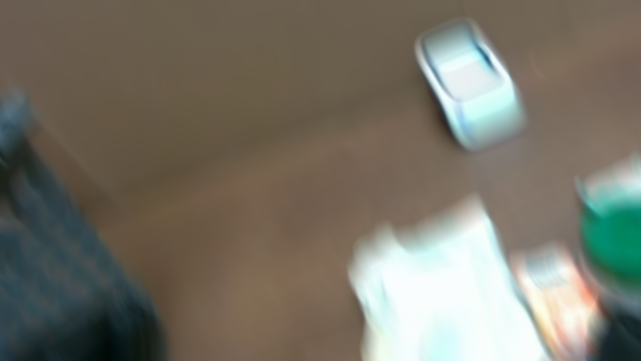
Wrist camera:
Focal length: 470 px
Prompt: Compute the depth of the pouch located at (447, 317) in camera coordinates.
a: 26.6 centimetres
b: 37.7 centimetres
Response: b

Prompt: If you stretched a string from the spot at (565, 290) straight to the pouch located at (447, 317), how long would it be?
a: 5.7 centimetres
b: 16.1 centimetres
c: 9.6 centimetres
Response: c

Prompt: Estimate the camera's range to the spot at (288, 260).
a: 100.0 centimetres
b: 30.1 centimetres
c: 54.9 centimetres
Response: c

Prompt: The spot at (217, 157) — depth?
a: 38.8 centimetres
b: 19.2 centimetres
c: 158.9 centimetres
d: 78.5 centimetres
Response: d

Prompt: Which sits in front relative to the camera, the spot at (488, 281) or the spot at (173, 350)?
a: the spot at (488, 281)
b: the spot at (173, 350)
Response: a

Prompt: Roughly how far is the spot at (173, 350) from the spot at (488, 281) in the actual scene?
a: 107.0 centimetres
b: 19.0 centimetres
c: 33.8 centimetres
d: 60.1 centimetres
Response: c

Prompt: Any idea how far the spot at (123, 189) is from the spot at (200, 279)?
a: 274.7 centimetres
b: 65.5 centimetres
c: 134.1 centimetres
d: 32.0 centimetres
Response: d

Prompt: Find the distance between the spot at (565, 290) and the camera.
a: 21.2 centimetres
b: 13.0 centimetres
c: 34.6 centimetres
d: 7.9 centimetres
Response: c

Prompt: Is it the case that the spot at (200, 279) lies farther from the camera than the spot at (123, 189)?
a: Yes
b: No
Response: b

